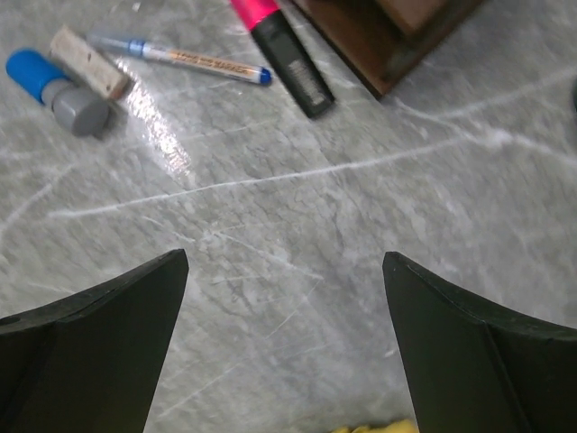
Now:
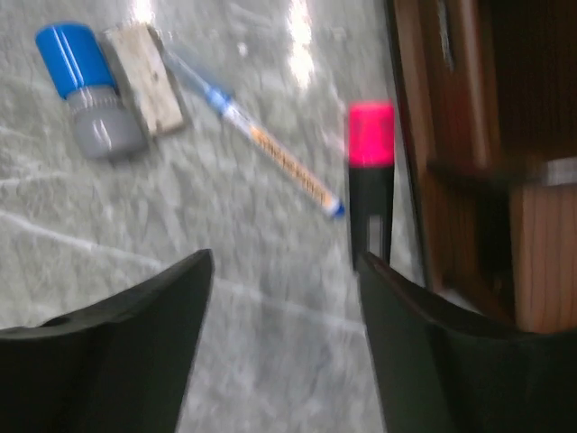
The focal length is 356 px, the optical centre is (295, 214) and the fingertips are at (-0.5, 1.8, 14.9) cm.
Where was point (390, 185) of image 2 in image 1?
[289, 30]
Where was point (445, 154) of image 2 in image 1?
out of view
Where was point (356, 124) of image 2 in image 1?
[236, 1]
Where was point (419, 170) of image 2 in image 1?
[302, 2]
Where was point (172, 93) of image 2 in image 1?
[105, 60]
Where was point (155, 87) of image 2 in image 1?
[91, 62]
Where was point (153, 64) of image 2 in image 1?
[84, 49]
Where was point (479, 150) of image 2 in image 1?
out of view
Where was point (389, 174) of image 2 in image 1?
[282, 20]
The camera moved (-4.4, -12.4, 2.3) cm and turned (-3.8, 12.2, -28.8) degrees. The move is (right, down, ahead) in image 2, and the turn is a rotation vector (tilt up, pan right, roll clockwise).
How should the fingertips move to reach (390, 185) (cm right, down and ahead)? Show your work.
Match in image 1: (289, 30)
Lens distortion: small
Corrected for the turn = (289, 30) rotated by (3.8, -12.2, 28.8) degrees = (313, 2)
Shift in y = 2 - 185 = -183 px
Pixels from centre = 2 - 214 = -212 px
Depth = (focal length * move down - pixels from centre * move ahead) / shift = (356 * (-12.4) - (-212) * 2.3) / (-183) = (-4414.4 - (-487.6)) / (-183) = -3926.8 / (-183) = 21.5 cm
Right of the camera = (x - centre x) * depth / focal length = (390 - 295) * 21.5 / 356 = 5.7 cm
Down from the camera = (y - centre y) * depth / focal length = (185 - 214) * 21.5 / 356 = -1.8 cm
Offset = (right, down, depth) - fingertips = (5.7, -1.8, 21.5) - (-0.5, 1.8, 14.9) = (6.2, -3.6, 6.6) cm
Between the fingers? no
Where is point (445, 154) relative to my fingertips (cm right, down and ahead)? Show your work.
Match in image 1: out of view, so can't triangulate
Depth ~ 19.1 cm
Right of the camera = (x - centre x) * depth / focal length = (445 - 295) * 19.1 / 356 = 8.0 cm
Down from the camera = (y - centre y) * depth / focal length = (154 - 214) * 19.1 / 356 = -3.2 cm
Offset = (right, down, depth) - fingertips = (8.0, -3.2, 19.1) - (-0.5, 1.8, 14.9) = (8.5, -5.0, 4.2) cm
Between the fingers? no
